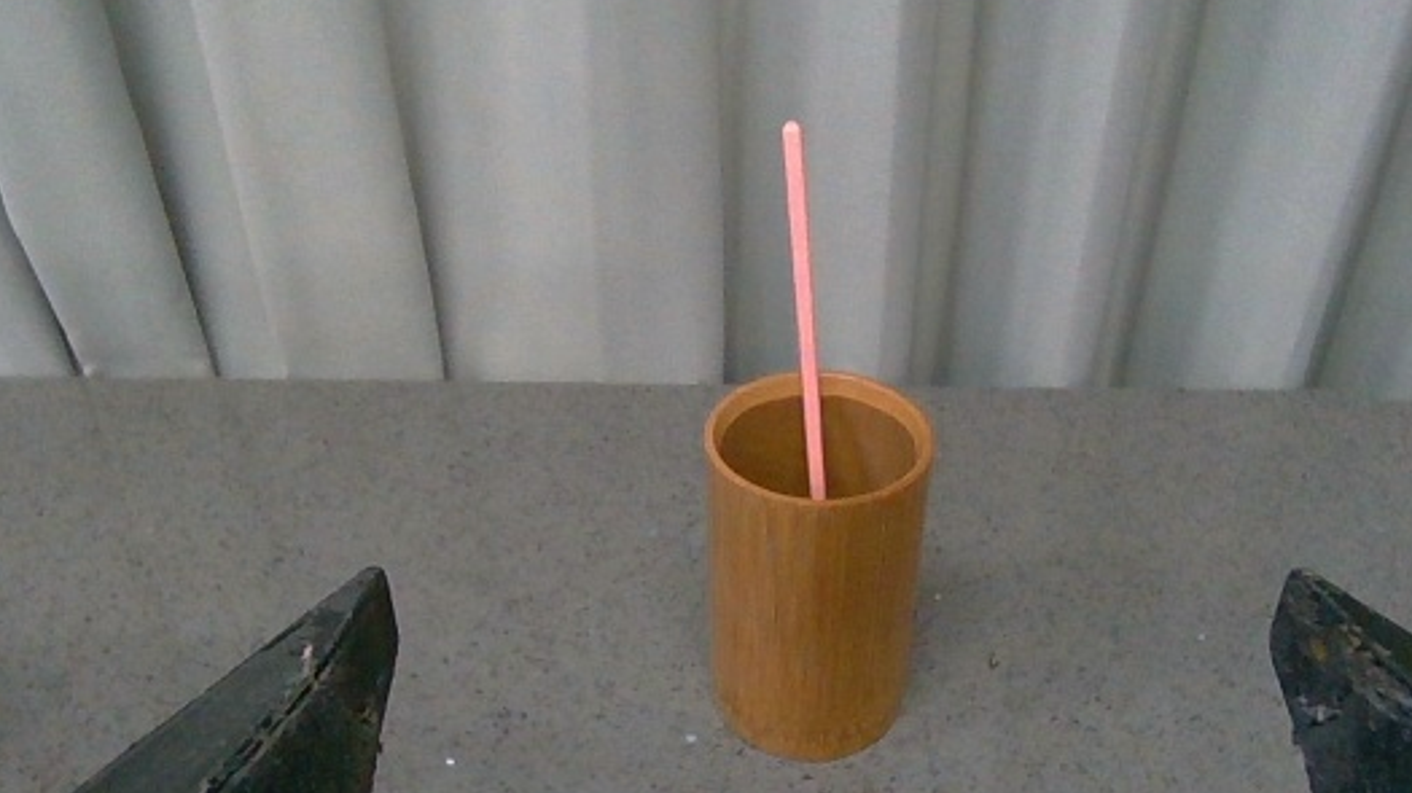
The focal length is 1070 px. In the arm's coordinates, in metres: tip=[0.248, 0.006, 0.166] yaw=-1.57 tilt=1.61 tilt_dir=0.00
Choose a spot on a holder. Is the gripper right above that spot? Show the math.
Holder: pixel (810, 590)
Spot straight below the gripper: below the picture
Gap right in the picture ≈ 0.016 m
Gap up in the picture ≈ 0.209 m
Picture right, in the arm's axes = (cos(yaw), sin(yaw)) = (cos(-1.57), sin(-1.57)) = (0.001, -1.000)
Picture up, in the arm's axes = (-sin(yaw), cos(yaw)) = (1.000, 0.001)
Move = gap right × picture right + gap up × picture up = 0.016 × (0.001, -1.000) + 0.209 × (1.000, 0.001) = (0.209, -0.016) m
New position = tip + move = (0.248, 0.006) + (0.209, -0.016) = (0.457, -0.010) m
Distance to move = √(0.209² + (-0.016)²) = 0.210 m
Lined up (within 0.02 m)? 0.210 ≥ 0.02, so no
